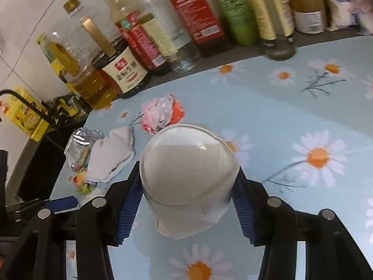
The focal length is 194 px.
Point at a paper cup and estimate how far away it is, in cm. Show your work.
Pixel: (188, 171)
Edges: (143, 194), (237, 160)
Span in the image = sqrt((237 - 143)^2 + (194 - 160)^2) = 100 px
Physical span ≈ 5.8 cm
Depth = focal length * physical span / span in the image = 194 * 5.8 / 100 = 11.3 cm
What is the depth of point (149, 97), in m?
0.380
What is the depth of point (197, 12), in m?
0.296
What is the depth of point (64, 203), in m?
0.228
